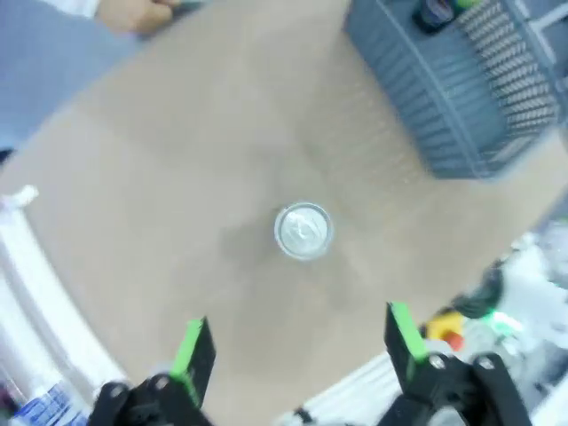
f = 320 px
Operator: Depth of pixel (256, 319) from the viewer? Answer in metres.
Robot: The z-distance from the camera to pixel (256, 319) is 0.437 metres.
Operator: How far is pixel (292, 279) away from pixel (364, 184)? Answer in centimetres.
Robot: Pixel (292, 279) and pixel (364, 184) sit about 16.5 centimetres from each other.
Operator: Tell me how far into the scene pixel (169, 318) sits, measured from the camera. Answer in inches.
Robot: Relative to the camera, pixel (169, 318) sits at a depth of 16.7 inches.
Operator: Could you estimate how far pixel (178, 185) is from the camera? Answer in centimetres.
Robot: From the viewpoint of this photo, pixel (178, 185) is 41.6 centimetres away.
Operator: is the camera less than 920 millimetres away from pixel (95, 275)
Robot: yes
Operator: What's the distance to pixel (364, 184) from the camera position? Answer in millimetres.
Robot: Pixel (364, 184) sits 440 millimetres from the camera.
